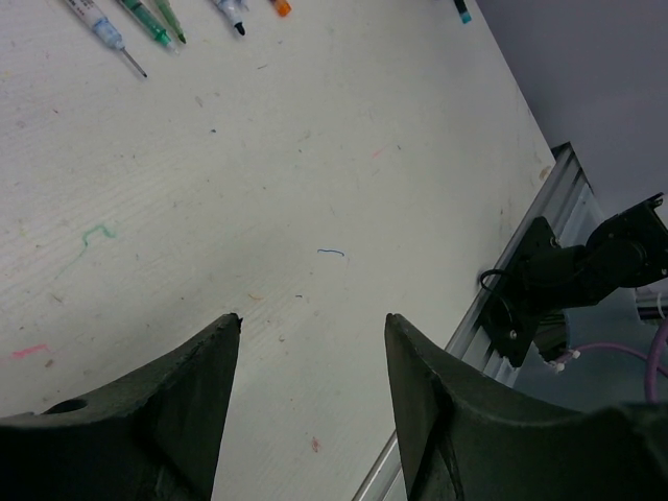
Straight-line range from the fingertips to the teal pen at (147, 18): 22 cm.
